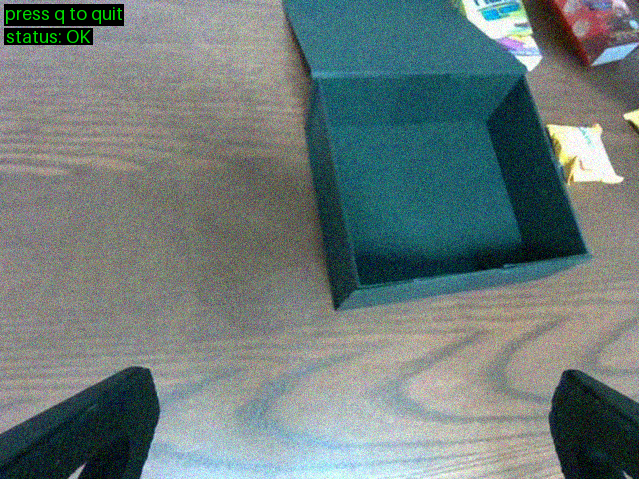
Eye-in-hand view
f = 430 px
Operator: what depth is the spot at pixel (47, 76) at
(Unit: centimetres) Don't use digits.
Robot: forty-one centimetres
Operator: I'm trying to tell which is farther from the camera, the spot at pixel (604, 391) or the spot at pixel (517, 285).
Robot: the spot at pixel (517, 285)
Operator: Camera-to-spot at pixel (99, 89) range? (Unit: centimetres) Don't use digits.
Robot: forty-one centimetres
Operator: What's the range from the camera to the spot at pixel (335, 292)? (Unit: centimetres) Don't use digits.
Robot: thirty-six centimetres
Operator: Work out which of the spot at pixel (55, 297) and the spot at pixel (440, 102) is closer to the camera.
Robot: the spot at pixel (55, 297)
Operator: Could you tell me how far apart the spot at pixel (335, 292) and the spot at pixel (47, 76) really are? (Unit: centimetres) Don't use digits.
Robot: thirty-three centimetres
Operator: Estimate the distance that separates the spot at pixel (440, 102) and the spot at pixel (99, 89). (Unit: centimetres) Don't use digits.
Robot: thirty-two centimetres
